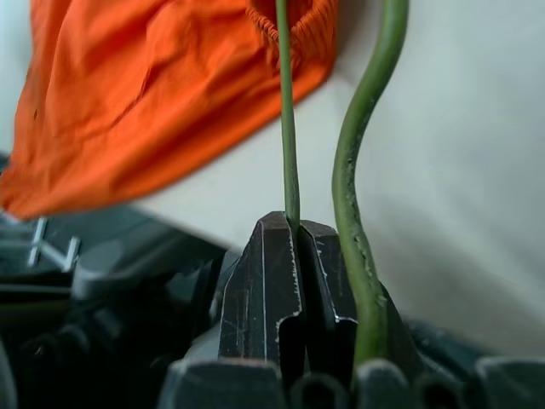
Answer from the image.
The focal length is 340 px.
Operator: Estimate depth: the point at (55, 187). Use cm. Digits only.
Robot: 27.0
Operator: What's the distance from my viewpoint to the point at (71, 66), in cm? Digits only.
Robot: 24.7
Operator: The point at (515, 114) is how far from the point at (503, 22), in cm? Digits only.
Robot: 3.6
Operator: Say whether the point at (194, 213) sits closer to the lens than the point at (515, 114) does. True or false?
Robot: false
Operator: Which sits in front relative to the camera, the point at (247, 176) or the point at (503, 22)?
Robot: point at (503, 22)
Operator: Can you measure the point at (55, 187) to the point at (262, 193), in cm? Digits only.
Robot: 19.7
